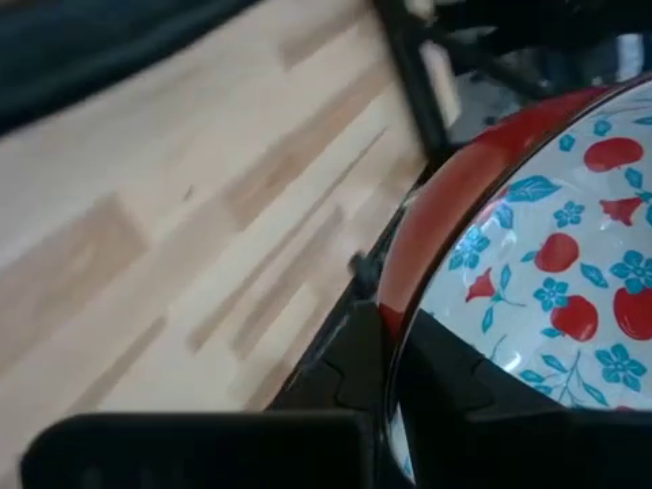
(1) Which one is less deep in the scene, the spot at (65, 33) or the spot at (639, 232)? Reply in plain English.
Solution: The spot at (639, 232).
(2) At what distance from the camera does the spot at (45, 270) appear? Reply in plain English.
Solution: It's 270mm away.
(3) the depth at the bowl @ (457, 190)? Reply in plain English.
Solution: 92mm from the camera.
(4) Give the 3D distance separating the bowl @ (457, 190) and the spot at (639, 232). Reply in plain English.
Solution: It comes to 90mm.
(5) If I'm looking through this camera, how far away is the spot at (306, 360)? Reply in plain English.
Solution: 446mm or so.
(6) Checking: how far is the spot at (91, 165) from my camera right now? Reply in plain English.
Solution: It's about 294mm away.
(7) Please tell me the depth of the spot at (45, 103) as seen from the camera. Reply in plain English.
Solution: It's 274mm away.
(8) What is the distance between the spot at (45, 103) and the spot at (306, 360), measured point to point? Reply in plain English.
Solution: roughly 305mm
